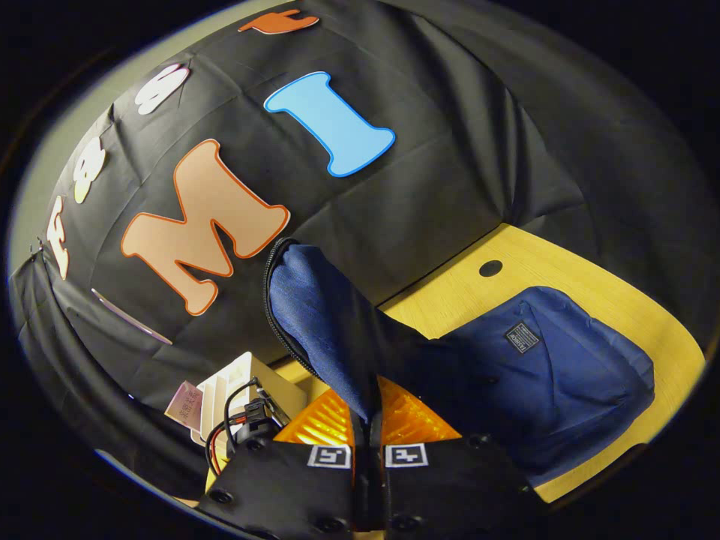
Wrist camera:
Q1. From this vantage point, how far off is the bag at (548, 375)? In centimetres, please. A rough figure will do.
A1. 19 centimetres

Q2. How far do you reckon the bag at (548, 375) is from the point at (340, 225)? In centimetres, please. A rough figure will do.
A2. 46 centimetres

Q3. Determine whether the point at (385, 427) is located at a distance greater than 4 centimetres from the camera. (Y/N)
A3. Y

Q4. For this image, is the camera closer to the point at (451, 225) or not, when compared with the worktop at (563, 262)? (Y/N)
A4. N

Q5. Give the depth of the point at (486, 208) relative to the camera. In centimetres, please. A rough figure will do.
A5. 53 centimetres

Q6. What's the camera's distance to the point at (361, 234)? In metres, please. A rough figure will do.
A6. 0.50 metres

